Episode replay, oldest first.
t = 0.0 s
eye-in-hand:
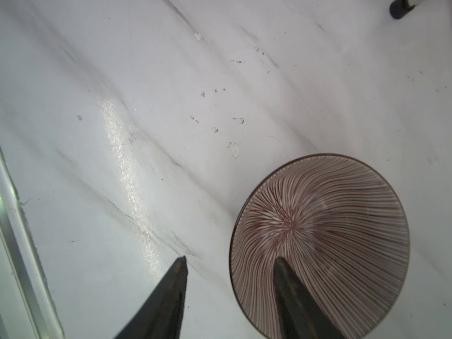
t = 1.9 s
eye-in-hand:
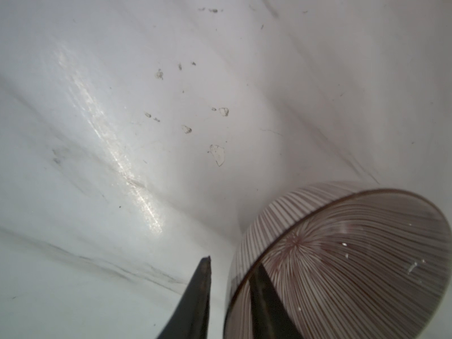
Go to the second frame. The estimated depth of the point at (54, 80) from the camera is 0.09 m.
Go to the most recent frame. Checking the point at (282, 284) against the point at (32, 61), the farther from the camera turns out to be the point at (282, 284).
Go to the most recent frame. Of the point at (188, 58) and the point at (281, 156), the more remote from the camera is the point at (281, 156).
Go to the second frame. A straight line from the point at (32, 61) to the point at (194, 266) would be 0.14 m long.
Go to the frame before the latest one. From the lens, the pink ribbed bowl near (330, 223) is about 0.16 m away.
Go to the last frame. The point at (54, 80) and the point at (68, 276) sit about 0.11 m from each other.
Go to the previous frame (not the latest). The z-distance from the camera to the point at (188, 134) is 0.16 m.
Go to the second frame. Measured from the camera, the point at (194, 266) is 0.14 m away.
